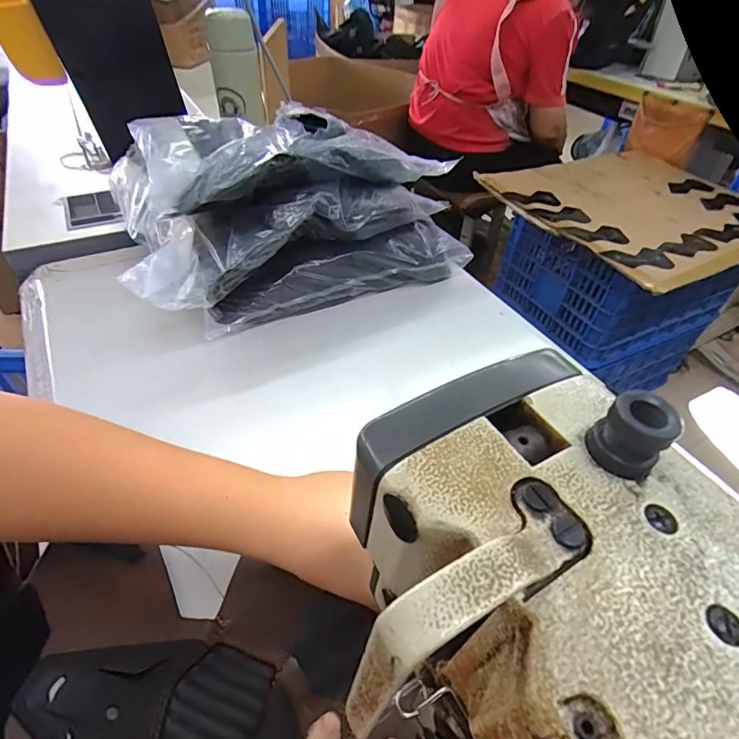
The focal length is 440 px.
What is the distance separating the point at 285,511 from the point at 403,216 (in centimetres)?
37.8

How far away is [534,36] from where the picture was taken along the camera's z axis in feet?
3.839

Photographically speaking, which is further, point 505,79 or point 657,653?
point 505,79

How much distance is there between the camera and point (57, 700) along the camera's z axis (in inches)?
8.67

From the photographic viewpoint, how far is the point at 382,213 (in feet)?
1.599

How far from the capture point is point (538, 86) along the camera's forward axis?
1252 millimetres

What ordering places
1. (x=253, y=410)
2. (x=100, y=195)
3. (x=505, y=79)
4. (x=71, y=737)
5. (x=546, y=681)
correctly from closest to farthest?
(x=546, y=681) → (x=71, y=737) → (x=253, y=410) → (x=100, y=195) → (x=505, y=79)

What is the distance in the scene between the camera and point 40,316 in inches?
19.55

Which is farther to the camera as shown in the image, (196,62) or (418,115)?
(418,115)

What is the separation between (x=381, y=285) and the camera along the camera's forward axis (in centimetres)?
54.1

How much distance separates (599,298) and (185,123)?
95.7 cm

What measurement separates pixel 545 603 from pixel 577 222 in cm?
112.6

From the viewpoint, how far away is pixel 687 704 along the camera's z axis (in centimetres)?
8.1

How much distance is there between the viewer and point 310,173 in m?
0.458

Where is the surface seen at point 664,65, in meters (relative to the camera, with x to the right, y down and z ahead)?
(0.979, -1.010, 1.472)

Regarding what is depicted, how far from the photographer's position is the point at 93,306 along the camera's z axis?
502mm

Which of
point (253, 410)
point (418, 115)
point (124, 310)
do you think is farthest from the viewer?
point (418, 115)

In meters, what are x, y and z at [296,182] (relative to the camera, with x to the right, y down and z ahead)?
(-0.076, -0.196, 0.463)

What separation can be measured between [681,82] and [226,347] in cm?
176.2

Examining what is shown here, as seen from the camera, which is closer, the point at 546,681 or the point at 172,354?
the point at 546,681

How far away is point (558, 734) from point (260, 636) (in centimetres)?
24.7

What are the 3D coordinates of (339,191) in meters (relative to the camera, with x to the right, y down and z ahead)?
(-0.033, -0.194, 0.485)
